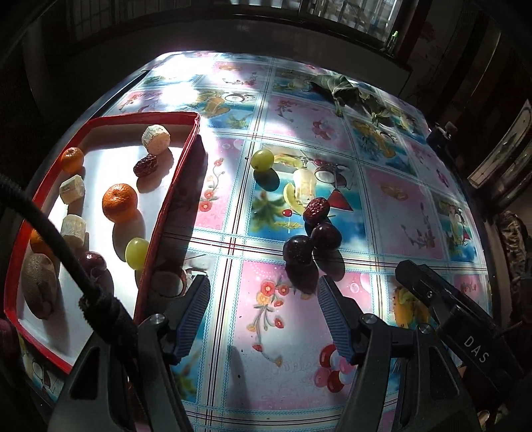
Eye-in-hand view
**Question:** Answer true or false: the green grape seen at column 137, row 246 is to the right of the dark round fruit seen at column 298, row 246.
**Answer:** false

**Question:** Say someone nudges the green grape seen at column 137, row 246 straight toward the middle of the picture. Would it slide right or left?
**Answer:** right

